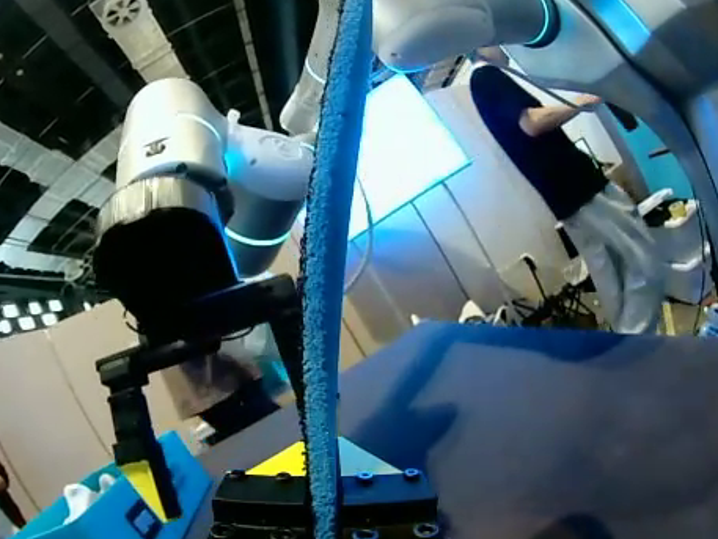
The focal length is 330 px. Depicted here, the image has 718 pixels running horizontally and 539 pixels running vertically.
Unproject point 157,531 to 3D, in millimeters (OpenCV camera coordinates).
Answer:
(-275, 359, 288)

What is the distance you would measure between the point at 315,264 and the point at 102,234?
113 mm

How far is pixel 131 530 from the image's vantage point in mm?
246

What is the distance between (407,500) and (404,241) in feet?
6.914

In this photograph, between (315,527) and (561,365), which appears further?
(561,365)

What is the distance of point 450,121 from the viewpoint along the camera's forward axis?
2.200 m

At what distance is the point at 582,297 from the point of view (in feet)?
6.658

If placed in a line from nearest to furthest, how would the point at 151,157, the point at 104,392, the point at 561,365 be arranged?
1. the point at 151,157
2. the point at 561,365
3. the point at 104,392

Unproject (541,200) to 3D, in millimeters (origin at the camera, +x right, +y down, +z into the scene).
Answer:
(1380, -556, 2217)

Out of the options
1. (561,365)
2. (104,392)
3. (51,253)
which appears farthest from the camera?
(51,253)

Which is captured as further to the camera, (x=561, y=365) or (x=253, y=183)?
(x=561, y=365)

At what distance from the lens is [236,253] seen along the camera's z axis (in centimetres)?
35.4

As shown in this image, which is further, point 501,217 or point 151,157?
point 501,217

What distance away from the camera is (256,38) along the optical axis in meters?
3.751

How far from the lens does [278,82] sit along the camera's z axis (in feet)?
15.194

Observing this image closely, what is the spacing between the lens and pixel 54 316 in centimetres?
437.5

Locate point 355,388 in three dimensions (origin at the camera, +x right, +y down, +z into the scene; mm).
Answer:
(-4, 260, 694)

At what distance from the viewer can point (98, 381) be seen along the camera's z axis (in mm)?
1801

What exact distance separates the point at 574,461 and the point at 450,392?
258mm

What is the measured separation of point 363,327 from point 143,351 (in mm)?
2175

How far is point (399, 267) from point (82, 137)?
4.826 meters

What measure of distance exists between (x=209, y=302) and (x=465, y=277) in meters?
2.122

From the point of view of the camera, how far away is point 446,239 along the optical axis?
7.046ft
